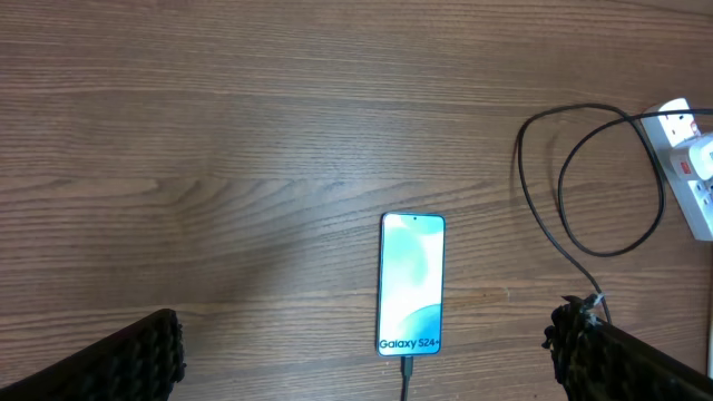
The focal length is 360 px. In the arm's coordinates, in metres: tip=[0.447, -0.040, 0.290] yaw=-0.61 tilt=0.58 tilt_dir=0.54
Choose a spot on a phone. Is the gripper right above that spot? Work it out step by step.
Phone: at (409, 319)
Where the gripper would land: (282, 249)
Error right in the image ≈ 0.139 m
Error up in the image ≈ -0.077 m
Image right, in the arm's axes = (cos(yaw), sin(yaw)) = (cos(-0.61), sin(-0.61)) = (0.820, -0.573)
Image up, in the arm's axes = (-sin(yaw), cos(yaw)) = (0.573, 0.820)
Move = error right × image right + error up × image up = 0.139 × (0.820, -0.573) + (-0.077) × (0.573, 0.820) = (0.070, -0.143) m
Target = tip + move = (0.447, -0.040) + (0.070, -0.143) = (0.517, -0.183) m
Length of the move = √(0.070² + (-0.143)²) = 0.159 m
Lined up (within 0.02 m)? 0.159 ≥ 0.02, so no
